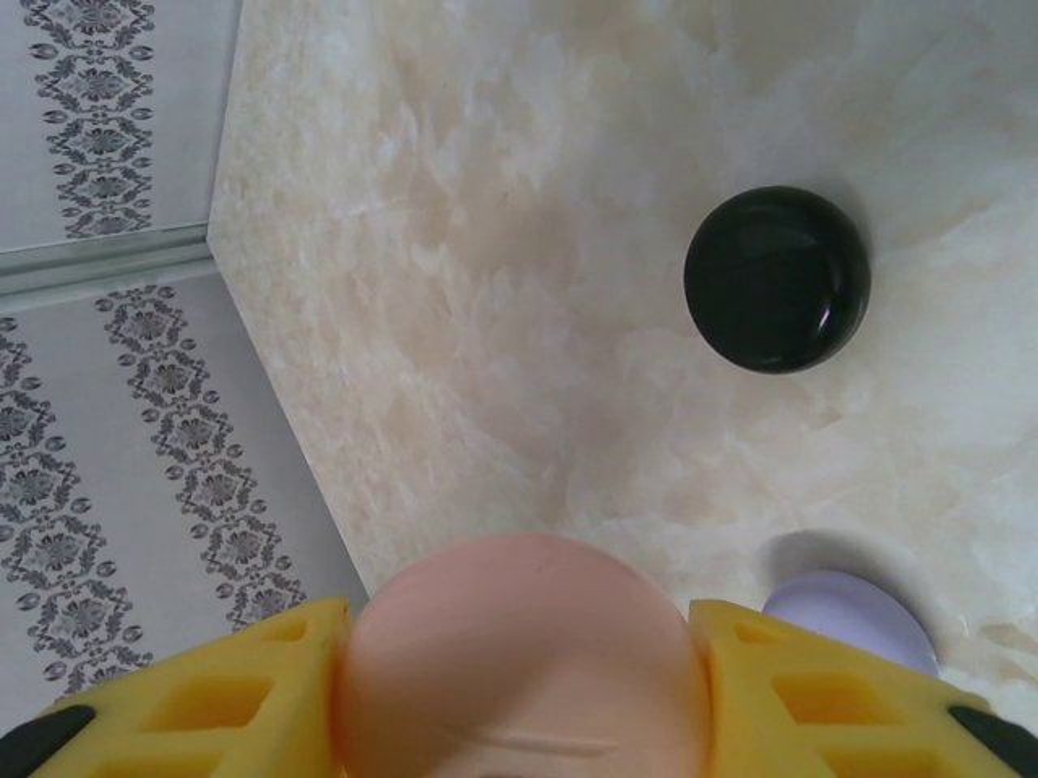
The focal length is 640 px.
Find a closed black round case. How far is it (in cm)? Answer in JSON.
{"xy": [776, 279], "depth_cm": 15.9}
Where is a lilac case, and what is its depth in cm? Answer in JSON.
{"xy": [852, 624], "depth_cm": 17.4}
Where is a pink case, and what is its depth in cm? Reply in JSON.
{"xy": [527, 665], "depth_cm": 7.2}
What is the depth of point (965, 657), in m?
0.172
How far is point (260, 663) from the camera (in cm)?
7.2
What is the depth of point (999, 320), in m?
0.142
